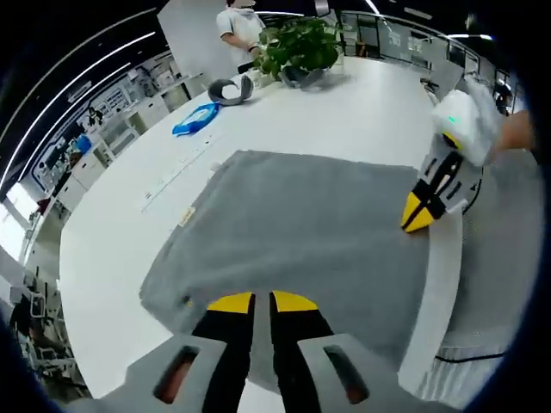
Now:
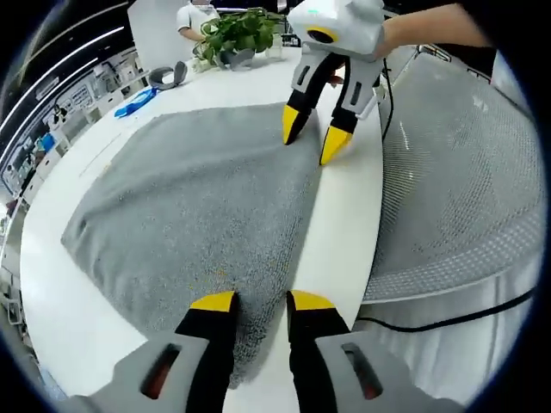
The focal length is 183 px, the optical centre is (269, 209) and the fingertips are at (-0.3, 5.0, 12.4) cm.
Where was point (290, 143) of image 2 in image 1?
[406, 227]
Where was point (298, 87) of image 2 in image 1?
[424, 177]
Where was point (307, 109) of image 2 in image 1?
[426, 200]
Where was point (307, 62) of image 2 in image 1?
[436, 155]
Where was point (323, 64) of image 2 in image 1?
[446, 160]
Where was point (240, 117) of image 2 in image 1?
[354, 178]
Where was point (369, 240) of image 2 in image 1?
[447, 307]
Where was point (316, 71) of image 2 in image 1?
[440, 167]
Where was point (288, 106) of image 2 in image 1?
[413, 194]
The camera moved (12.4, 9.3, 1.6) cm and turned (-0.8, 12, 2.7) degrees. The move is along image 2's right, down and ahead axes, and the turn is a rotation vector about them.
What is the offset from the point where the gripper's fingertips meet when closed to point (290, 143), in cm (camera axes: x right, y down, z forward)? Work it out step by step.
Same point in image 1: (406, 227)
Lens distortion: noticeable, but triangulation still works here
With the camera's turn undone = (406, 227) rotated by (0.8, -12, -2.7) degrees = (354, 218)
Disparity in y = 218 - 143 = 75 px
Pixels from centre = 218 - 209 = 9 px
Depth = (focal length × move down - pixels from centre × move ahead) / disparity = (183 × 9.3 - 9 × 1.6) / 75 = (1701.9 - 14.4) / 75 = 1687.5 / 75 = 22.5 cm
Right of the camera ≈ 2.8 cm
Down from the camera ≈ -8.6 cm
From the fingertips = (right, down, depth) - fingertips = (2.8, -8.6, 22.5) - (-0.3, 5.0, 12.4) = (3.1, -13.6, 10.1) cm
Would closing now pinch that exact spot? no
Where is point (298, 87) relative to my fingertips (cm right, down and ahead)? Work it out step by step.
Same point in image 1: (424, 177)
Lens distortion: too large to triangulate
Depth ≈ 17.5 cm
Right of the camera ≈ 3.4 cm
Down from the camera ≈ -14.2 cm
From the fingertips = (right, down, depth) - fingertips = (3.4, -14.2, 17.5) - (-0.3, 5.0, 12.4) = (3.7, -19.2, 5.1) cm
Would closing now pinch that exact spot? no
